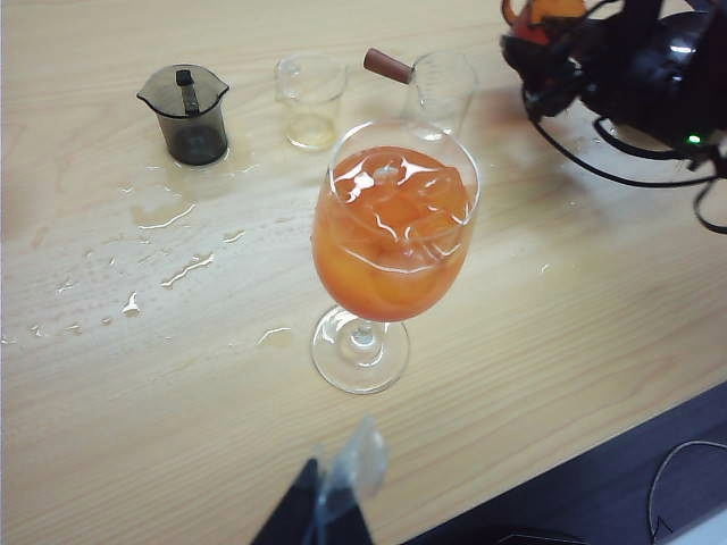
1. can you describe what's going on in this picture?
a stemmed glass of orange drink with ice stands on a light wooden table, with a few small pouring cups behind it. there are splashes of liquid on the tabletop to the left. a black robotic-looking device with cables is at the upper right, near something orange.
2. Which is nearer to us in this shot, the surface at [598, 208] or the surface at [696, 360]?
surface at [696, 360]
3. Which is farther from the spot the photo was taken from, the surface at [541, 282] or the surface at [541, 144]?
surface at [541, 144]
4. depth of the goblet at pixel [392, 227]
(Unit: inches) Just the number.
8.7
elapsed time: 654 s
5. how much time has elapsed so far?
654 seconds
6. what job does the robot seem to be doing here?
it looks like it's mixing or pouring an iced orange drink.
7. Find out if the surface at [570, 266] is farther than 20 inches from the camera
No.
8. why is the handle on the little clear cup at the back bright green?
it isn't green, that handle is brown.
